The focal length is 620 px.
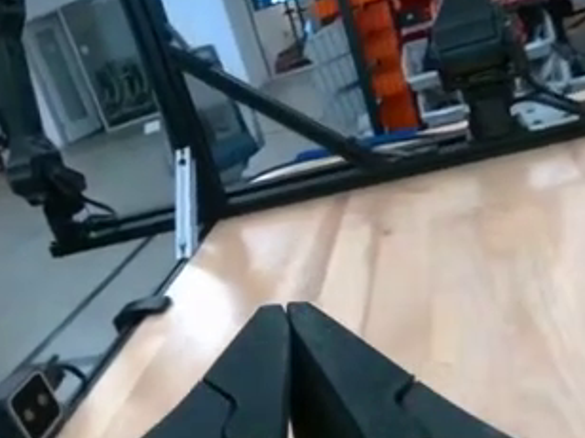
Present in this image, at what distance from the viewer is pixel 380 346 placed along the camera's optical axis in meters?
0.442

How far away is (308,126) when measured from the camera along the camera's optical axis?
75.7cm

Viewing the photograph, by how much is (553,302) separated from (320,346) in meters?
0.389

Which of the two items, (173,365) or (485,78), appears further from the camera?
(485,78)

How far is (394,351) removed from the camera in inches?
16.94

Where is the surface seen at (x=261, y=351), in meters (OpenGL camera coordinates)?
(-0.004, -0.018, -0.083)

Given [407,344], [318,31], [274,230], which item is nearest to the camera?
[407,344]

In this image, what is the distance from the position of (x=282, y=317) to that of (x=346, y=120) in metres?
2.912

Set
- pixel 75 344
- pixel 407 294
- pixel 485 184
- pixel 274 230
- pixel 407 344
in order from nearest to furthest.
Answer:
pixel 407 344, pixel 407 294, pixel 485 184, pixel 274 230, pixel 75 344

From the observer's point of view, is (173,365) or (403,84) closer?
(173,365)

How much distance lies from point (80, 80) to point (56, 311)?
2.538 metres

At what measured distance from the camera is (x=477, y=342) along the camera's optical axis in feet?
1.358

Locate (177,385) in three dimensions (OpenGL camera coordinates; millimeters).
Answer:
(-90, -130, -469)

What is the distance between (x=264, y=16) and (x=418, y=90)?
2790 millimetres

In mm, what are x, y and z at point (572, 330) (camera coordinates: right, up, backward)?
(171, -69, -398)

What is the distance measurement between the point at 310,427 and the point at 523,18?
2415 mm

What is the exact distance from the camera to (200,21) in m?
5.134

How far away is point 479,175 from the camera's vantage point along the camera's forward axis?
69.6 centimetres

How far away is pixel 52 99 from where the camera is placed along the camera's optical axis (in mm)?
4858

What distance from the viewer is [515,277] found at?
476mm

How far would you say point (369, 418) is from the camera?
0.067 meters

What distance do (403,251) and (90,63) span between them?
4.893 m

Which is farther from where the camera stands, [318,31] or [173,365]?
[318,31]
